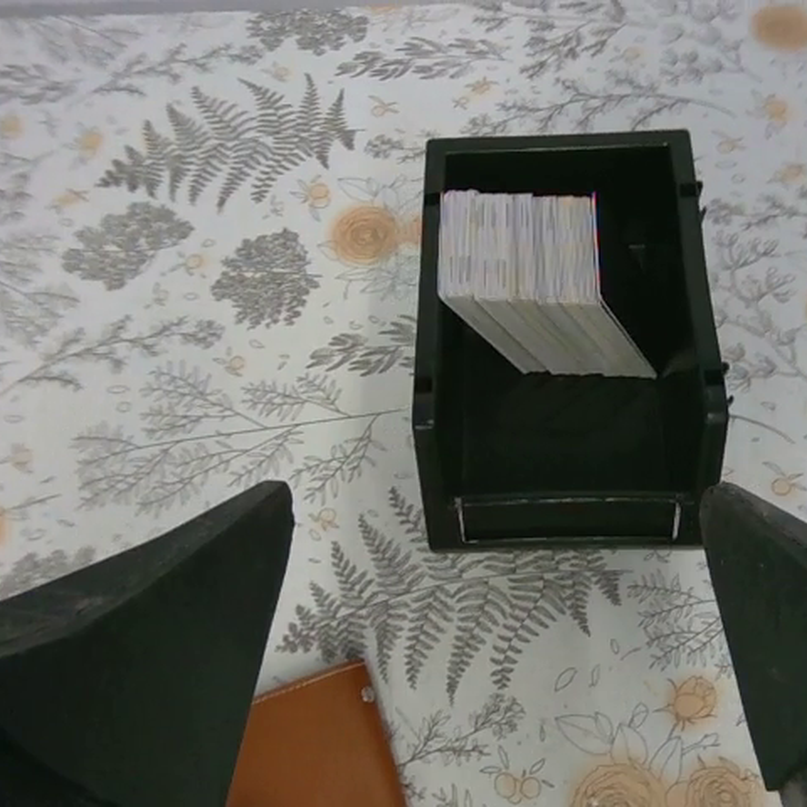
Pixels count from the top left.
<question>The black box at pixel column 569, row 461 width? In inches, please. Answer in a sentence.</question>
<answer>For the black box at pixel column 569, row 461, the width is 4.7 in.</answer>
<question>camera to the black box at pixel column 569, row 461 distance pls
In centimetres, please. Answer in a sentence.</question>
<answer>From the viewpoint of this photo, the black box at pixel column 569, row 461 is 35.2 cm away.</answer>
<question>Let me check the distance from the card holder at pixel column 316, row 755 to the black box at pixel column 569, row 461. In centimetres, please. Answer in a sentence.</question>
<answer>Going straight from the card holder at pixel column 316, row 755 to the black box at pixel column 569, row 461 covers 16.9 cm.</answer>
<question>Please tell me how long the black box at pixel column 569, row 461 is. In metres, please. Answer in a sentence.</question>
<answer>Measured along its longest side, the black box at pixel column 569, row 461 is about 0.182 m.</answer>
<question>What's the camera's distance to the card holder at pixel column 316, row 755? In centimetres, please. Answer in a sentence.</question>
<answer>Along the camera's viewing axis, the card holder at pixel column 316, row 755 is 29.9 cm out.</answer>
